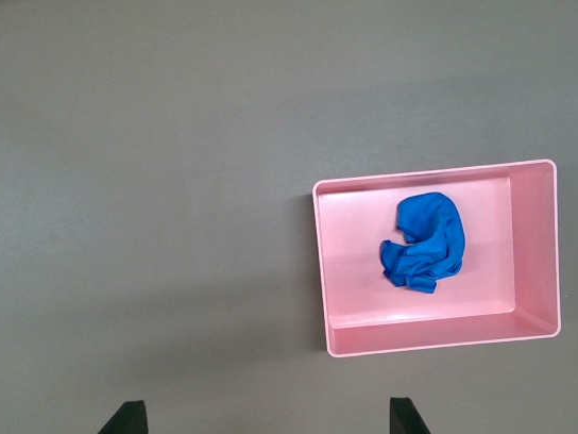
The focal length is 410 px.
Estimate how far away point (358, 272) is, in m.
0.65
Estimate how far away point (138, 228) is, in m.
0.65
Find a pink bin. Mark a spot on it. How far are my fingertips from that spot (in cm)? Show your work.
Where the fingertips would meet: at (268, 406), depth ≈ 16.4 cm
Pink bin: at (431, 340), depth ≈ 58.6 cm
Forward = object depth − fingertip depth = 58.6 − 16.4 = 42.2 cm
Right of the fingertips ≈ 20.5 cm
Down from the fingertips ≈ 6.0 cm
Straight-line distance = √(forward² + right² + down²) = √(42.2² + 20.5² + 6.0²) = 47.3 cm
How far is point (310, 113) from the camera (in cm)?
62.2
